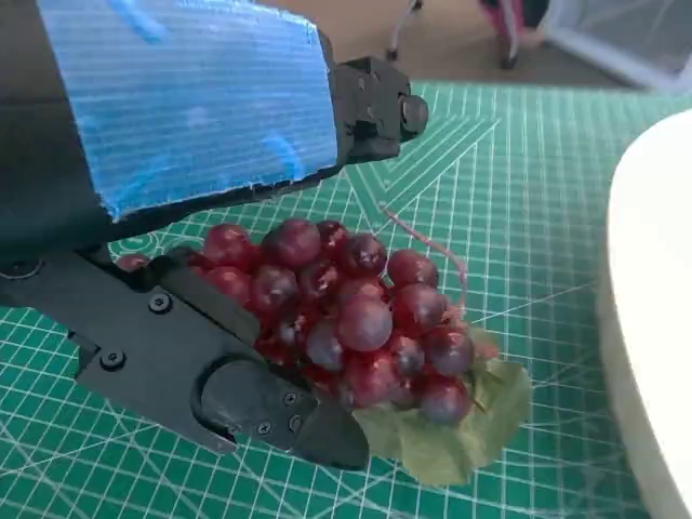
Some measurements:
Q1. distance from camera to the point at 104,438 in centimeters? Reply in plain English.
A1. The camera sees the point at 104,438 at a depth of 17.7 cm.

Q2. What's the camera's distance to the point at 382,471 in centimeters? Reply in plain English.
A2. The camera sees the point at 382,471 at a depth of 16.0 cm.

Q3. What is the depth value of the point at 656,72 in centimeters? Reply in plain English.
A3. The camera is separated from the point at 656,72 by 178.2 cm.

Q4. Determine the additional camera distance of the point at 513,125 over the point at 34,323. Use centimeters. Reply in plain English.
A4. How much farther the point at 513,125 is than the point at 34,323 from the camera: 6.6 cm.

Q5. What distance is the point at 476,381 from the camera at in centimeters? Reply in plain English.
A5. Relative to the camera, the point at 476,381 sits at a depth of 15.5 cm.

